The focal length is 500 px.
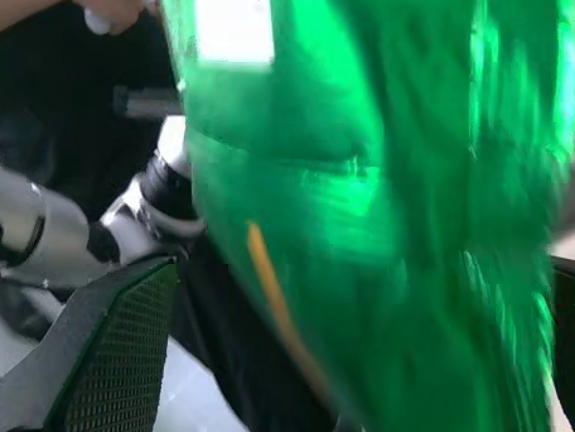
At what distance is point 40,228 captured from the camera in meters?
0.326

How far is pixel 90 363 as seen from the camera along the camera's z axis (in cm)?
6.3

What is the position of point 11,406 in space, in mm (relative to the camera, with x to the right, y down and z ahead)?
(-32, 22, 58)

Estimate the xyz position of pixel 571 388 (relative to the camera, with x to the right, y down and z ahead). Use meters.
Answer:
(0.046, 0.028, 0.078)

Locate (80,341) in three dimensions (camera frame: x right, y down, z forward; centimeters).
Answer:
(-2.7, 1.7, 6.6)

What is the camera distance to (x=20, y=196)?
31.6 centimetres

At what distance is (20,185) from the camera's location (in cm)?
32.3

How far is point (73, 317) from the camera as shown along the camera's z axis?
0.071m

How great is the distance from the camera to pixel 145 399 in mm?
80

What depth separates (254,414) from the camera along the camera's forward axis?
0.799 m

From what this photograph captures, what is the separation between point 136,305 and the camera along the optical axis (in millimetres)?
80

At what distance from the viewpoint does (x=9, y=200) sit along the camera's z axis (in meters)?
0.306
